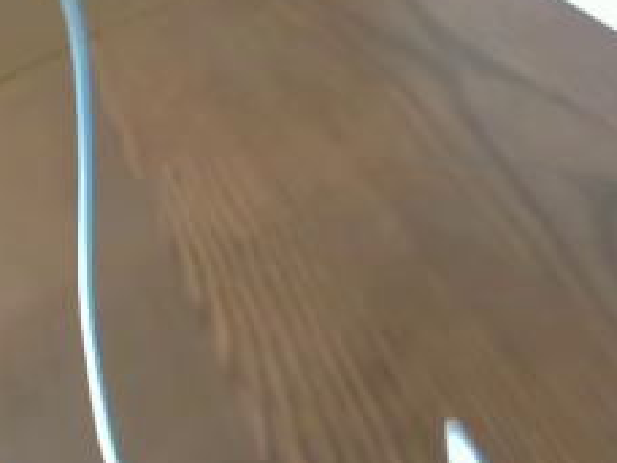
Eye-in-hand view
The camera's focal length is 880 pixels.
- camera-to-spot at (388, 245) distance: 58.5 cm.
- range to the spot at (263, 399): 51.9 cm.
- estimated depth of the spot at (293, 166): 67.0 cm.
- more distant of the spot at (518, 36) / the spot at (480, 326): The spot at (518, 36).
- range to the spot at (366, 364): 52.0 cm.
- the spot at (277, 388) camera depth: 52.1 cm.
